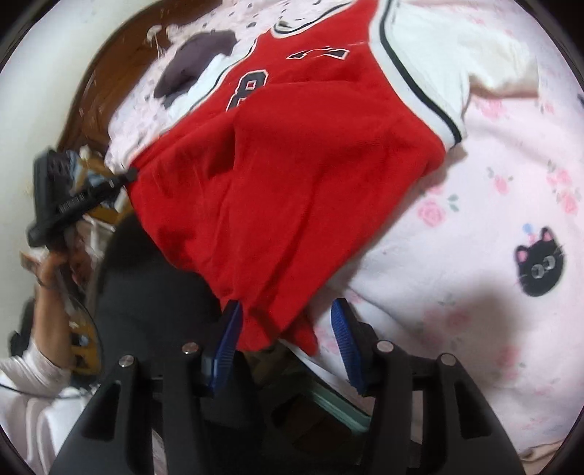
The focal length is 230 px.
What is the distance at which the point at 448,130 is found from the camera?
0.234 ft

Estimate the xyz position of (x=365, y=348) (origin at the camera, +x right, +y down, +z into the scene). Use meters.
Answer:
(0.029, 0.038, 0.074)

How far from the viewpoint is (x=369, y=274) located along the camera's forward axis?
0.10 meters

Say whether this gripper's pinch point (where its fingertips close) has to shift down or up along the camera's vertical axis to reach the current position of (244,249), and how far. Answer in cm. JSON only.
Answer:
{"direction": "up", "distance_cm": 3.5}

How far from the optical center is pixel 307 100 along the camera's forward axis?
0.10 meters

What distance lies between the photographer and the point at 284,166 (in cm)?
11.0

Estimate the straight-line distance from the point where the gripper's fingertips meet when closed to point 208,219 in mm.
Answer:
83

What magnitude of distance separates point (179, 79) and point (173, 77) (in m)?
0.01

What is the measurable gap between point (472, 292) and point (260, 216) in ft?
0.36

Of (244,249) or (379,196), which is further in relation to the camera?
(244,249)

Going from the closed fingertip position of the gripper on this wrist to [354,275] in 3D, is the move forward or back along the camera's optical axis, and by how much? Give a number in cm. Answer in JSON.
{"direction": "back", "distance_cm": 2.7}

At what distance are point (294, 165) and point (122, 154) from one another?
26.44 inches

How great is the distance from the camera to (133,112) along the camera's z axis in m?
0.63

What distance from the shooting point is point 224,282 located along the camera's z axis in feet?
0.47

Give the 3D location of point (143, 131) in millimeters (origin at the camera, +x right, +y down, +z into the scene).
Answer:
(-385, -308, 455)

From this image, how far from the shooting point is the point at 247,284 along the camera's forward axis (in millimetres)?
122

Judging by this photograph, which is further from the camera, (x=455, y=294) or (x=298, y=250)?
(x=298, y=250)

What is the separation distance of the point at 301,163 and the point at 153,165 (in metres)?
0.17

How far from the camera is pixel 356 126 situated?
0.09 m

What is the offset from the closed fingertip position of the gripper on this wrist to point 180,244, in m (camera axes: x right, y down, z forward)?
(-0.091, -0.038, 0.048)

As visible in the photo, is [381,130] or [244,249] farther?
[244,249]

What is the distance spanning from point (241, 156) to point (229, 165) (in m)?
0.03

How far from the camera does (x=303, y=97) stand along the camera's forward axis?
0.10 m

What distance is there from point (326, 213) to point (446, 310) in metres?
0.07

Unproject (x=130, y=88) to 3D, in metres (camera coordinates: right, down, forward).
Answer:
(-0.943, -0.955, 0.853)
